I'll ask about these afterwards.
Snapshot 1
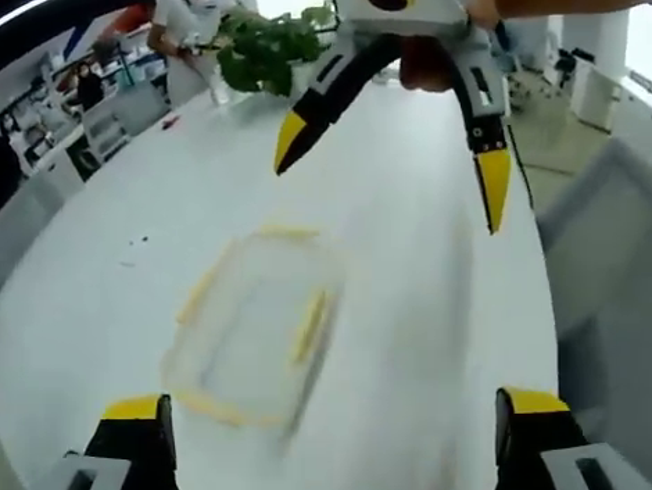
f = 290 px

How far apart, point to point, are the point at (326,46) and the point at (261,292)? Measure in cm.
~69.5 cm
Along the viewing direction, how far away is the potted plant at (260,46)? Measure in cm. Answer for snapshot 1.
~60.2 cm
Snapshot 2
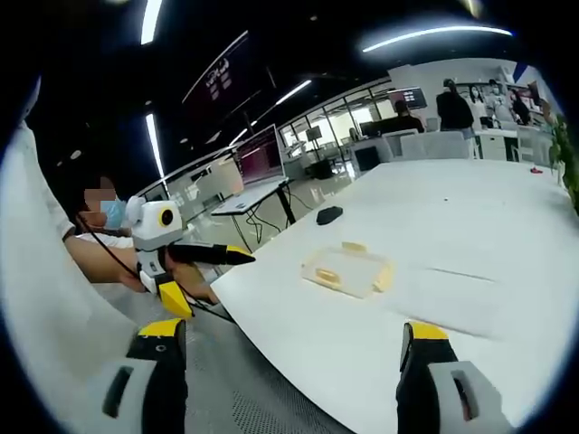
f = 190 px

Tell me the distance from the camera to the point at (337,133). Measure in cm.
~459.0 cm
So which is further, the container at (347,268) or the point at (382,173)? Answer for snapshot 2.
The point at (382,173)
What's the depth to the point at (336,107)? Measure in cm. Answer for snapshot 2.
~425.0 cm
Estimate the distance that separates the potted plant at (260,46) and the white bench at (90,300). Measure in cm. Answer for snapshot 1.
~66.5 cm
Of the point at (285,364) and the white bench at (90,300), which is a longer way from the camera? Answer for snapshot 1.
The white bench at (90,300)
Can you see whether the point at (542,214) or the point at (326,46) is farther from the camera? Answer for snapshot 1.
The point at (326,46)
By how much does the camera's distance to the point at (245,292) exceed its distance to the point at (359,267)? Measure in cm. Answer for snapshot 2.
~7.6 cm
